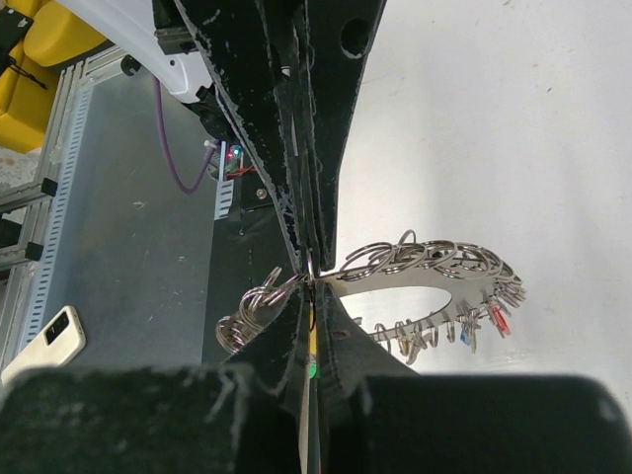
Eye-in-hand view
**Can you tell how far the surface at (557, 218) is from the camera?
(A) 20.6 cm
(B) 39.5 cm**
(B) 39.5 cm

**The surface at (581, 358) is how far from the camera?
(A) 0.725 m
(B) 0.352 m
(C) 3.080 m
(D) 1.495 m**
(B) 0.352 m

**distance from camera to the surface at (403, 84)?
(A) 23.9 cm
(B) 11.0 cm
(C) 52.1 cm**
(C) 52.1 cm

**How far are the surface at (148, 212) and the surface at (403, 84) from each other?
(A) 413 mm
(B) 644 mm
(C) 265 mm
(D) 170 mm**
(A) 413 mm

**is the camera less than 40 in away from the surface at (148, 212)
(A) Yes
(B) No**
(A) Yes

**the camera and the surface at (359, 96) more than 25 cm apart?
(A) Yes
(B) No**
(A) Yes

